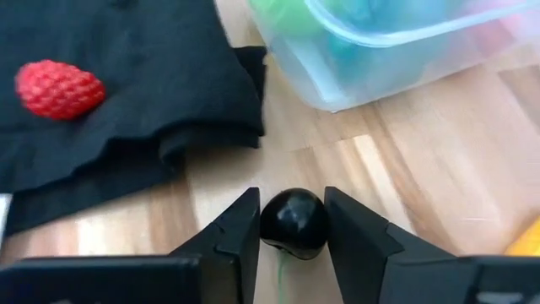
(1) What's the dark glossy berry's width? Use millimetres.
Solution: 23
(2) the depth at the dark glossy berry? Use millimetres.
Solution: 89
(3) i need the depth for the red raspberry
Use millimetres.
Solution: 104
